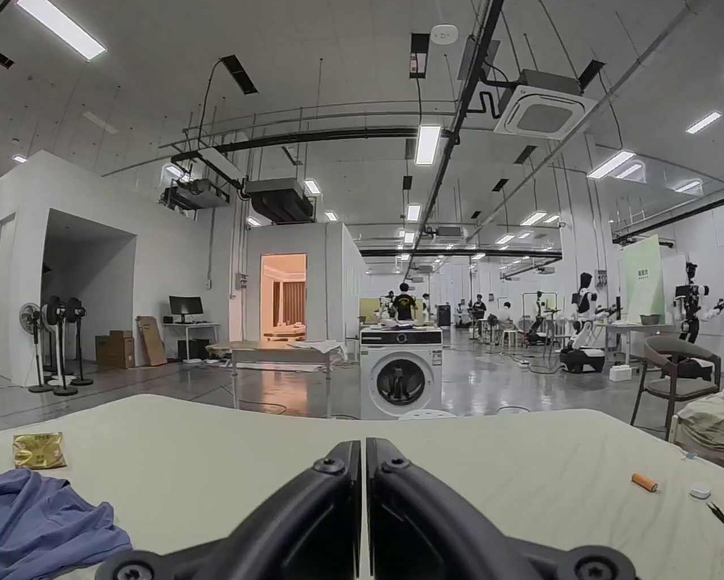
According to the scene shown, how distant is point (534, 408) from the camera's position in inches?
112.22

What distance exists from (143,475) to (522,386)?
429.8 centimetres

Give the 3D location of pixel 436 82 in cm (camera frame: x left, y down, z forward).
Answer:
(-143.0, -408.3, 542.3)

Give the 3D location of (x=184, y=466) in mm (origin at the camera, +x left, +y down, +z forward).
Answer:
(462, 449, 670)

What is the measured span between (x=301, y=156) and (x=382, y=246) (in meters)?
3.369

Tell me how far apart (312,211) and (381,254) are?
2.206m

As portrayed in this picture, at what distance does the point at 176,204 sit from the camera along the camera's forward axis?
6.262 metres

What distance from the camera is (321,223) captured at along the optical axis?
25.034 ft

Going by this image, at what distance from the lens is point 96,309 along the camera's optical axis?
15.871 ft

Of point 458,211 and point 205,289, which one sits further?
point 458,211

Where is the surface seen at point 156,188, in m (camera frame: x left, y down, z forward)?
(5.324, -2.678, 7.089)

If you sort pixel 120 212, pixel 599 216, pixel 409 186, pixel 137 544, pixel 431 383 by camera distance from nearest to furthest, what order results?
pixel 137 544 → pixel 431 383 → pixel 120 212 → pixel 599 216 → pixel 409 186

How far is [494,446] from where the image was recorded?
2.725 feet

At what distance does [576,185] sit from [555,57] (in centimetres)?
328.4

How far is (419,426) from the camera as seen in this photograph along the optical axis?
106.6 centimetres

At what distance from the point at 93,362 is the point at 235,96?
601.8 cm

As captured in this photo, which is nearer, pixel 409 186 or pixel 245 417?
pixel 245 417

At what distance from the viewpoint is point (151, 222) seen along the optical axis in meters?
5.317

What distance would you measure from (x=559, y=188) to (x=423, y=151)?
4436 millimetres

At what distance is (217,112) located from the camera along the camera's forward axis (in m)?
6.118

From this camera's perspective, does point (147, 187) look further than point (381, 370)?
Yes

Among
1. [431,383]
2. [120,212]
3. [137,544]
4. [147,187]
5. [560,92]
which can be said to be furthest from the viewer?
[147,187]

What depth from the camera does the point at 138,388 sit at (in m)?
3.456
